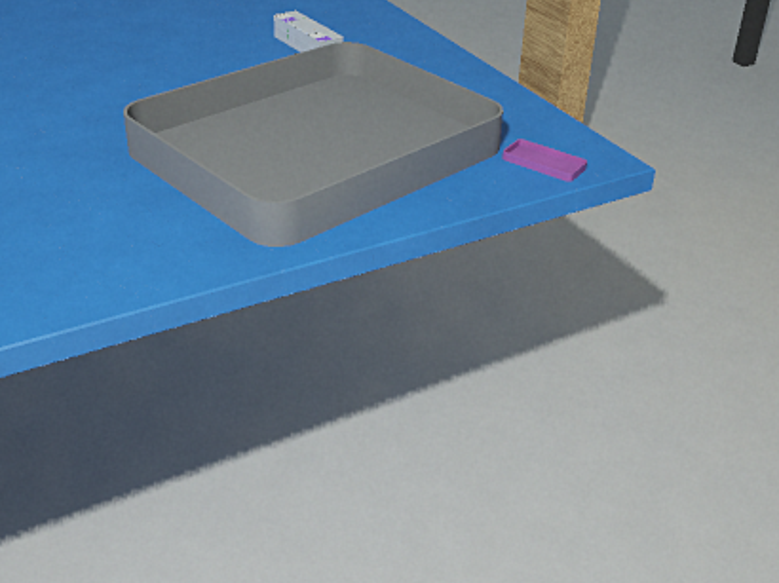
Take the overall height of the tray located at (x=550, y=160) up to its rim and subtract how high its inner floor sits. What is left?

0.3 in

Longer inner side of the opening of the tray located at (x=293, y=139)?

13.3 in

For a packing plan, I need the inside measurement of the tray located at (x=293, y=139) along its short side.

11.1 in

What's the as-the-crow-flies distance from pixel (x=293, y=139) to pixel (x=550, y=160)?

11.6 in

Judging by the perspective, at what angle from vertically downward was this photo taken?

54°

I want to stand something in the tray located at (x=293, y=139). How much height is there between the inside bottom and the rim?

1.8 in

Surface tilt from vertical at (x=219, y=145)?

90°

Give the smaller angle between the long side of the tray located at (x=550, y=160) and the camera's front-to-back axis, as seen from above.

55°

